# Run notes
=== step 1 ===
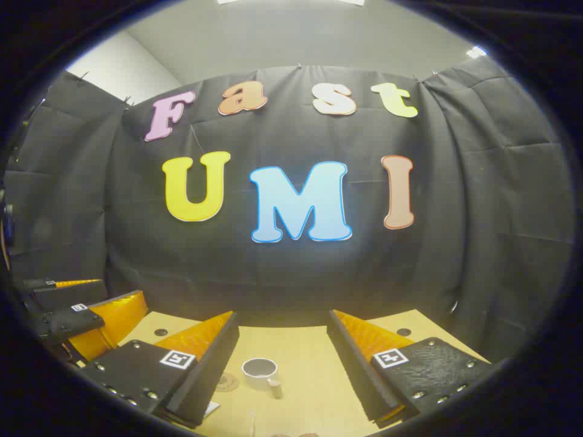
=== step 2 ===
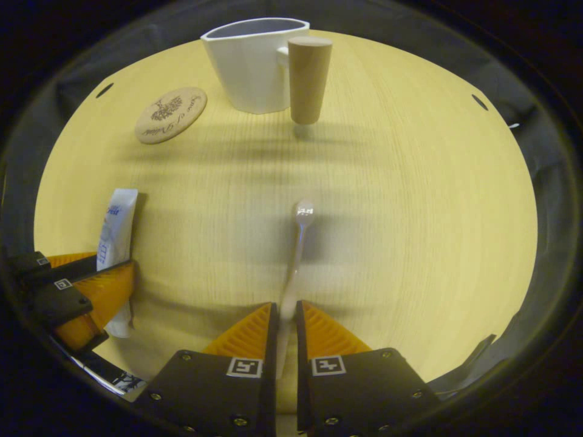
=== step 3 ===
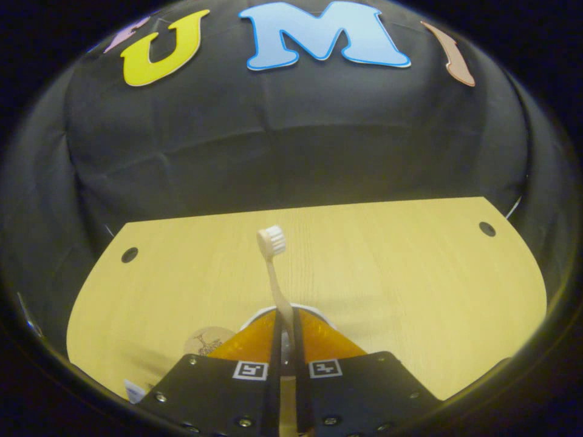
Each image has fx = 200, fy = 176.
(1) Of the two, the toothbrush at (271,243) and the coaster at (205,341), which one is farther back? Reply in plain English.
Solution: The coaster sits farther back.
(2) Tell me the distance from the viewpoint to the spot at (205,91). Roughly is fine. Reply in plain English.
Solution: 31 centimetres from the camera.
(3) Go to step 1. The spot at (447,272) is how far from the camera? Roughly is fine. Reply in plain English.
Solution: It's 65 centimetres away.
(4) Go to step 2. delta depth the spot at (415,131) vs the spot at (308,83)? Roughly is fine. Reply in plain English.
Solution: That's about 8 centimetres.
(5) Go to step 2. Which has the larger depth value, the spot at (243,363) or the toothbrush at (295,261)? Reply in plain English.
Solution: The toothbrush at (295,261) is the more distant one.
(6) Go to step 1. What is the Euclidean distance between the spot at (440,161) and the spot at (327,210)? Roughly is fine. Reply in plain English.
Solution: ~62 centimetres
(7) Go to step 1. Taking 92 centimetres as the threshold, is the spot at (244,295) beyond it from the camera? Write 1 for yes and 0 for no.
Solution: 0
